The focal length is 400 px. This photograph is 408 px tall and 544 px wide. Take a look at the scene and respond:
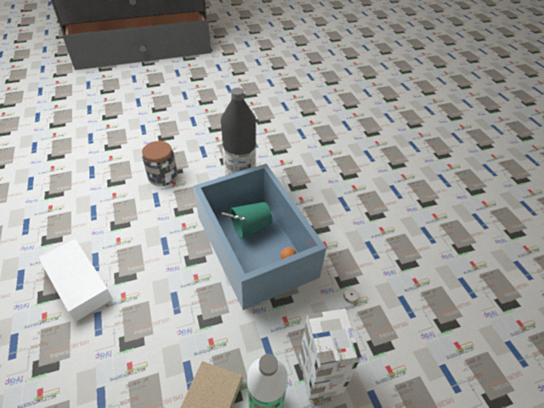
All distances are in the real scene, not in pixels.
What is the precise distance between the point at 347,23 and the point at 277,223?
4.307 ft

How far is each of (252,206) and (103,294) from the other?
392mm

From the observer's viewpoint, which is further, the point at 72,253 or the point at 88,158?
the point at 88,158

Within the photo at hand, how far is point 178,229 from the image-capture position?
1.034m

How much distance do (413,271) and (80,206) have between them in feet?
2.903

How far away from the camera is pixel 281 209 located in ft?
3.293

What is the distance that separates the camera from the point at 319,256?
87.3 cm

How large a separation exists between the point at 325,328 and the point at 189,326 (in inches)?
13.02

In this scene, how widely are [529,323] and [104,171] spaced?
3.813 ft

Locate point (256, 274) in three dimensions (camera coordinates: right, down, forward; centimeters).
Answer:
(-3.2, 14.3, 81.1)

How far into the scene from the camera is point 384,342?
84.7cm

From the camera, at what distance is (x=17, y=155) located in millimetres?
1210

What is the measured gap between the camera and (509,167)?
1243mm

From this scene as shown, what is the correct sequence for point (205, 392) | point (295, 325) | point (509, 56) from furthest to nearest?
1. point (509, 56)
2. point (295, 325)
3. point (205, 392)

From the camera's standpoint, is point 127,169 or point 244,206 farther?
point 127,169

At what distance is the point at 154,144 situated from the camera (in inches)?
43.41

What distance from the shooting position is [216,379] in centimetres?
75.7

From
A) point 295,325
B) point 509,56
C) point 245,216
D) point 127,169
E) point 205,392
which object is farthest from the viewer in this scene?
point 509,56

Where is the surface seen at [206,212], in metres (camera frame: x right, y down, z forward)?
(-0.153, 0.019, 0.924)

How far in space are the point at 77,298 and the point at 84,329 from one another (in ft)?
0.220

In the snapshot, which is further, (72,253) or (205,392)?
(72,253)

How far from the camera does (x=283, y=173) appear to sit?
3.906 ft

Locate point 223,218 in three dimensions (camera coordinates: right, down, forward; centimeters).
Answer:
(-13.1, 3.7, 106.2)
